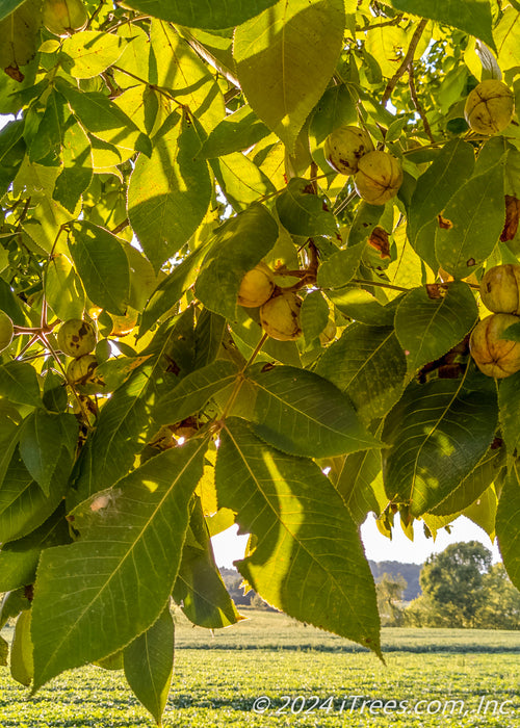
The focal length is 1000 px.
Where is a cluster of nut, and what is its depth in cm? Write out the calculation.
Location: (364, 164)
Edges: (332, 132), (395, 195)
Apparent span = √((395 − 332)² + (195 − 132)²) = 89 px
Actual span ≈ 6.3 cm
Depth = focal length × actual span / apparent span = 1000 × 6.3 / 89 = 70.8 cm
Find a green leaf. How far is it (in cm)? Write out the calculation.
Location: (113, 565)
Edges: (34, 687), (199, 440)
Apparent span = √((199 − 34)² + (687 − 440)²) = 297 px
Actual span ≈ 16.9 cm
Depth = focal length × actual span / apparent span = 1000 × 16.9 / 297 = 56.9 cm
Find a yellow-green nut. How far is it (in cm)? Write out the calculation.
Location: (490, 107)
Edges: (479, 133), (500, 81)
Apparent span = √((500 − 479)² + (133 − 81)²) = 56 px
Actual span ≈ 3.9 cm
Depth = focal length × actual span / apparent span = 1000 × 3.9 / 56 = 69.6 cm
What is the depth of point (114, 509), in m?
0.594
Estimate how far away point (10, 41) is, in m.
0.705
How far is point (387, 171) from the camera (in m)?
0.700
